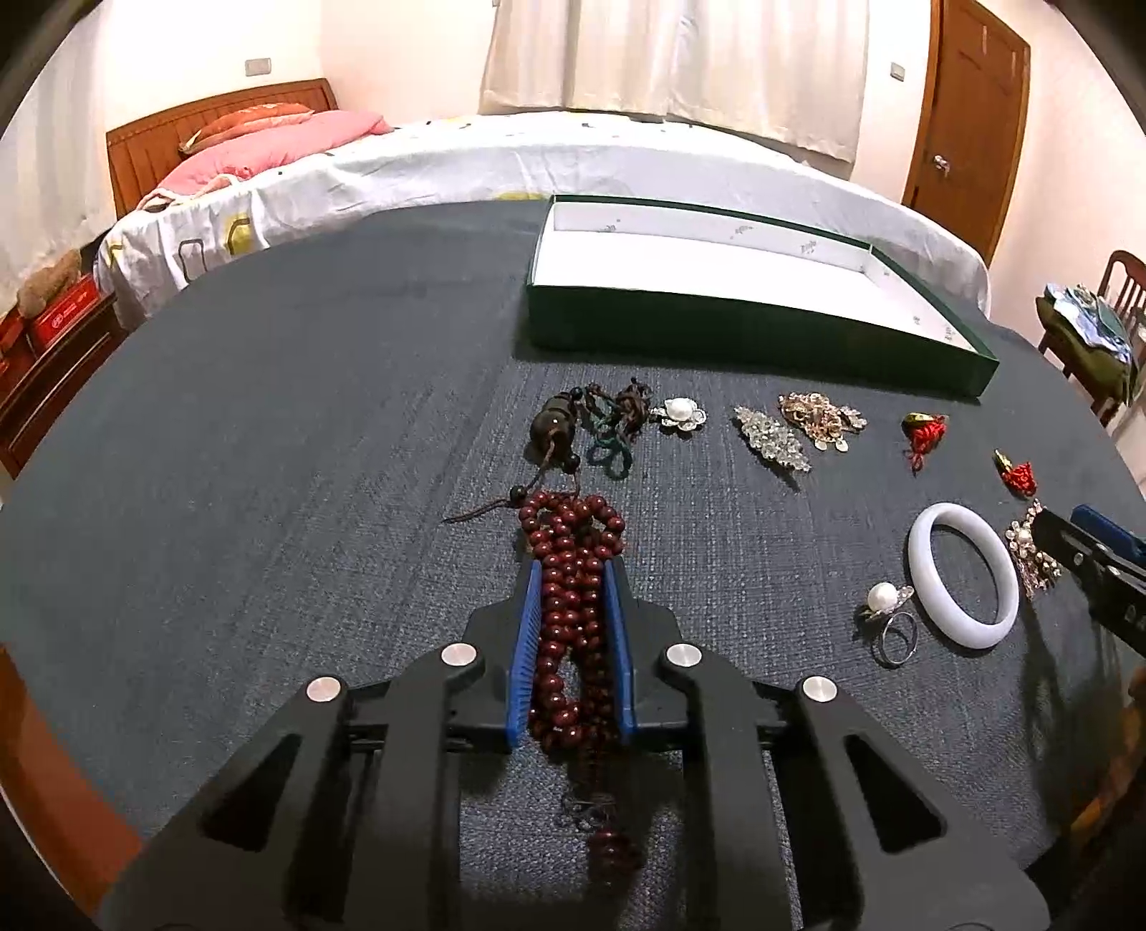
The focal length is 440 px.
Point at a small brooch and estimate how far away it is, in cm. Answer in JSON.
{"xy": [682, 412], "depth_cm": 17.9}
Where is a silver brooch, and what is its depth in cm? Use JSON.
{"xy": [766, 435], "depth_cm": 17.3}
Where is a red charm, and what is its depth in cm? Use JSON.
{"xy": [925, 431], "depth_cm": 17.6}
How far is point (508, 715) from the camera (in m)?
0.062
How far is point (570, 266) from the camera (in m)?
0.293
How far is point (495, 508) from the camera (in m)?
0.149
